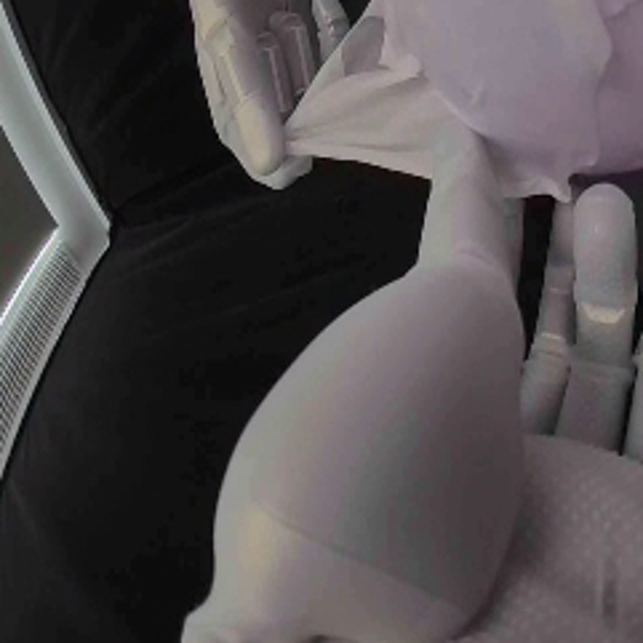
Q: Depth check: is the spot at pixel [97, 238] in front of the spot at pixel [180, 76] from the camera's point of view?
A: No.
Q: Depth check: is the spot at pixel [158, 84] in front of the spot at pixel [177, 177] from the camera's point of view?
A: Yes.
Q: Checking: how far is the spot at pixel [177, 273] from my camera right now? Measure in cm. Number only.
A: 104.7
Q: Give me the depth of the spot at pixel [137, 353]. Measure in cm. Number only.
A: 93.7
